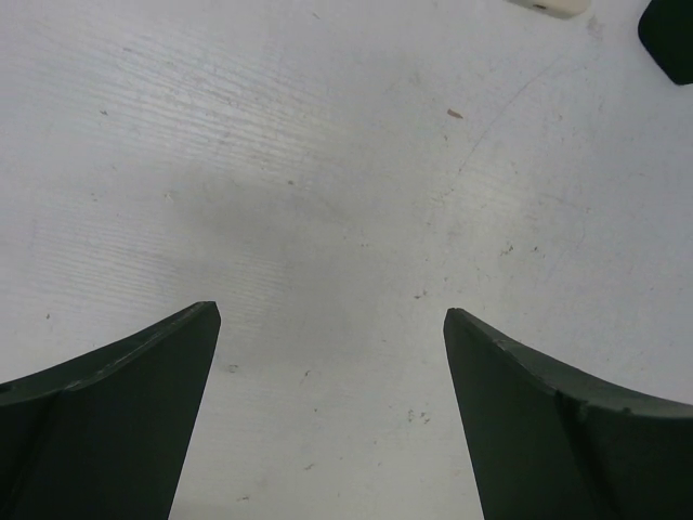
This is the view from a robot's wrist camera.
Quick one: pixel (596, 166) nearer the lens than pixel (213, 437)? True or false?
False
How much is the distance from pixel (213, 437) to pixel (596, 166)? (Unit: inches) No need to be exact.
That's roughly 14 in.
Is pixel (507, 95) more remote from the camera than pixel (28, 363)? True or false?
True
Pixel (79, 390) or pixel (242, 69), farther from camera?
Pixel (242, 69), by depth.
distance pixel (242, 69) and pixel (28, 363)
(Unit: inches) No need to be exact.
8 in or so.
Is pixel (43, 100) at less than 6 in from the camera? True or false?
False
